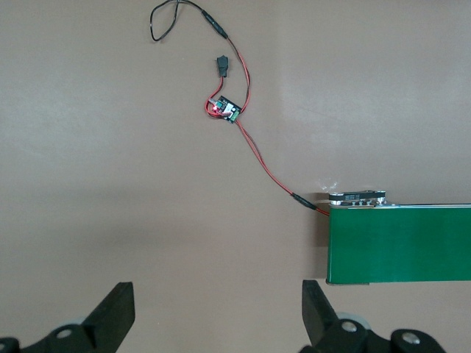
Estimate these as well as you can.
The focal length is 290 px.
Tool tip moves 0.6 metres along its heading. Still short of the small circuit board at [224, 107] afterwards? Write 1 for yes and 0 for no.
0
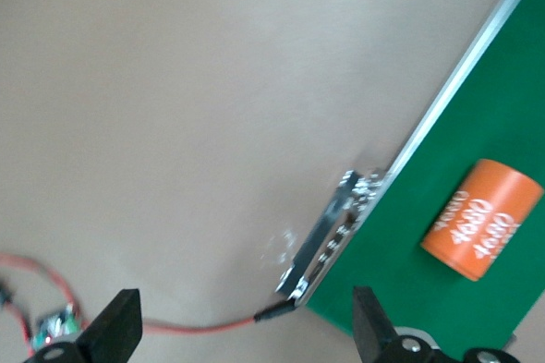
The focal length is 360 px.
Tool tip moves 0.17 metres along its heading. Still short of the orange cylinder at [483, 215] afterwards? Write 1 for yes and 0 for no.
0
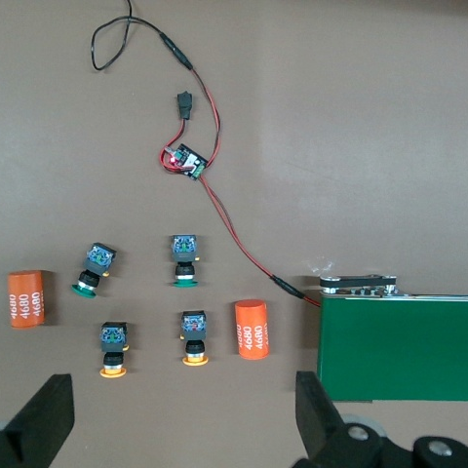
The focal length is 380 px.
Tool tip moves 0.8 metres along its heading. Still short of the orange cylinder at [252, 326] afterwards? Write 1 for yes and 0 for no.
0
